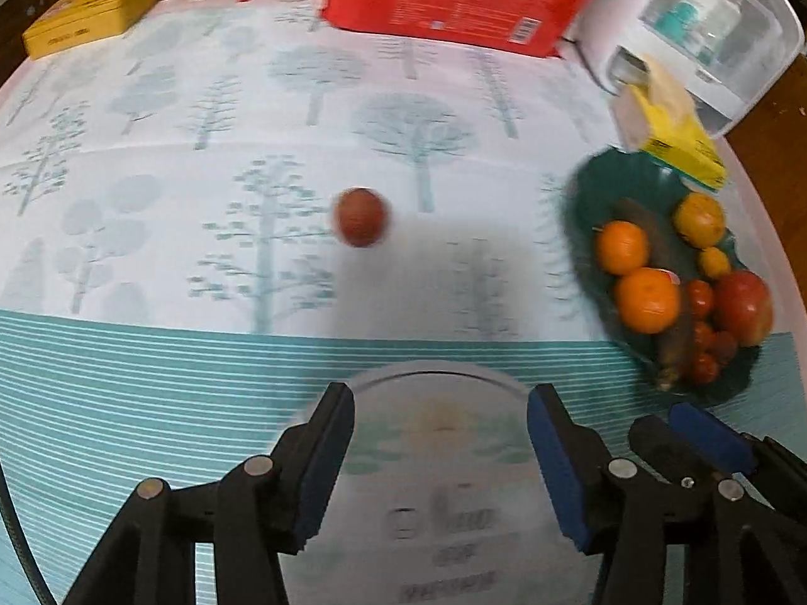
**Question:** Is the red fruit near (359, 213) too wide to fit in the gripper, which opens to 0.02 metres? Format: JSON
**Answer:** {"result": true}

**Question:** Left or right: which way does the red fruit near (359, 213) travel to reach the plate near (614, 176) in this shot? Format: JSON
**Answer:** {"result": "right"}

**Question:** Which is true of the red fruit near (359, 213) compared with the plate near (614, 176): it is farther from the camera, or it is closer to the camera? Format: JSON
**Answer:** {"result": "closer"}

